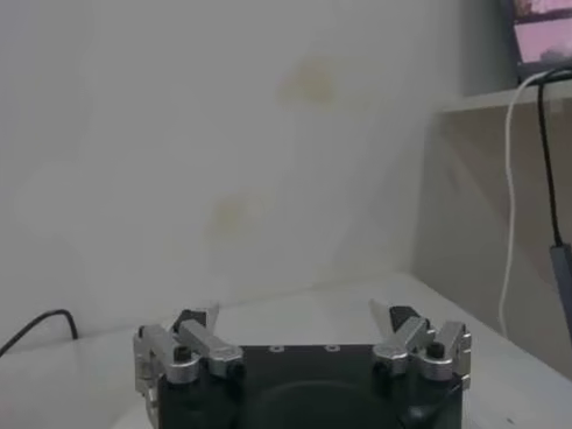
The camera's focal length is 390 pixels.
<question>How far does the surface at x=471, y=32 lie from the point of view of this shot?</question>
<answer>The depth is 62.5cm.</answer>
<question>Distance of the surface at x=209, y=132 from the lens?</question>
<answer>Close to 55.6cm.</answer>
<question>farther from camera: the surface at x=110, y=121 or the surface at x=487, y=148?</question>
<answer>The surface at x=487, y=148, it's more distant.</answer>
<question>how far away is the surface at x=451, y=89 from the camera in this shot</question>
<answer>63.3cm, roughly.</answer>
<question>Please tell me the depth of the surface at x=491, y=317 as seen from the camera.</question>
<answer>It's 71.7cm away.</answer>
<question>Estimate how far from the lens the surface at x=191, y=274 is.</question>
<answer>Depth: 58.4cm.</answer>
